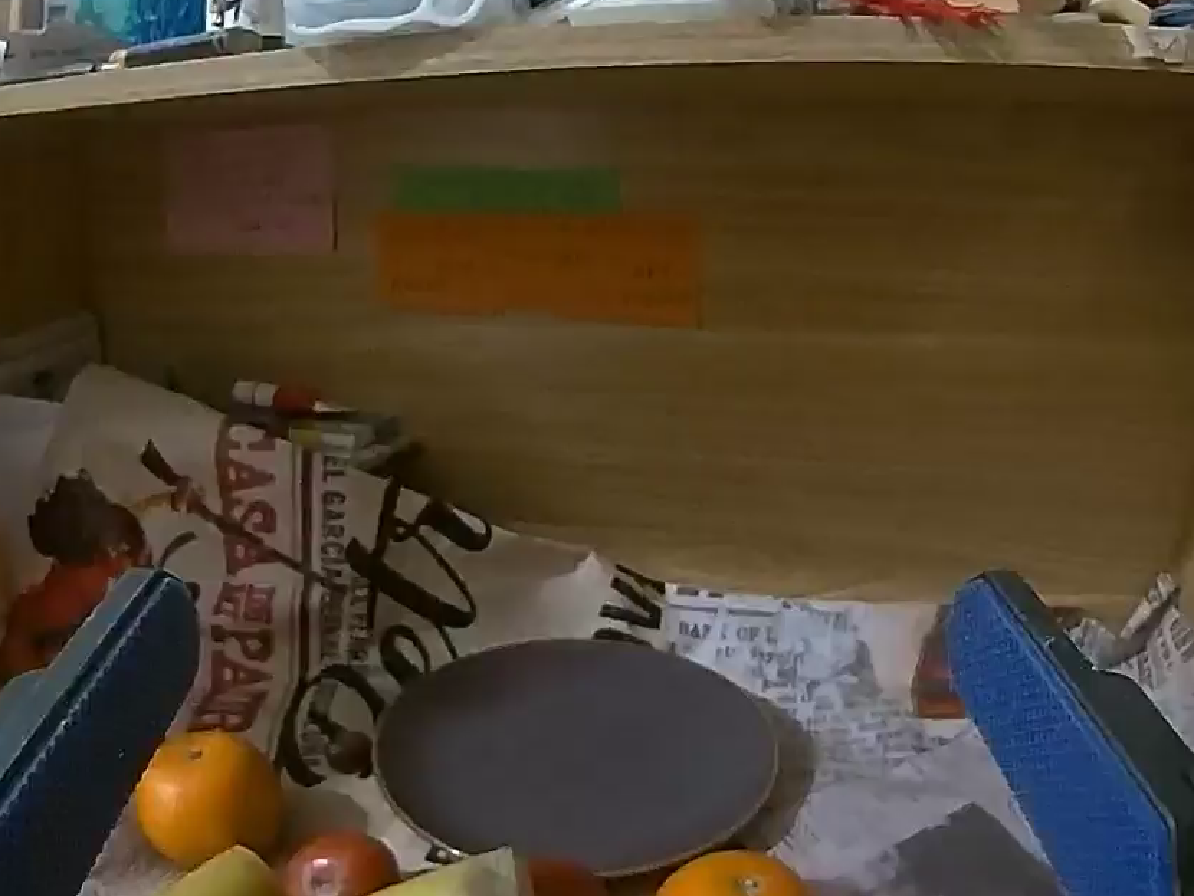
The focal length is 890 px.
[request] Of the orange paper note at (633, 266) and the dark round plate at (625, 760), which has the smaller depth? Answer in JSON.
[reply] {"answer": "dark round plate"}
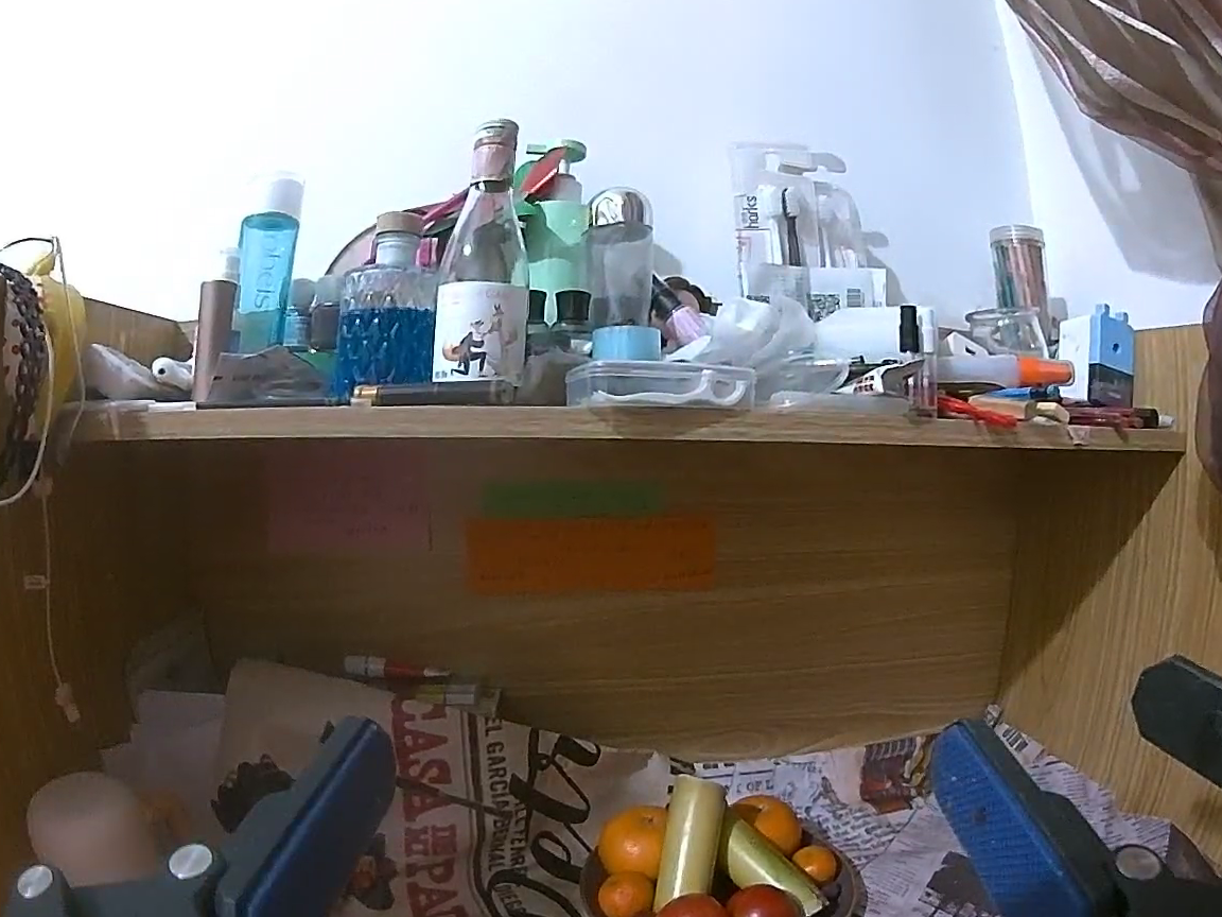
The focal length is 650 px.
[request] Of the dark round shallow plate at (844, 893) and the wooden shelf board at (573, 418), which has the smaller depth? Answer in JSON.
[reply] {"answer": "wooden shelf board"}
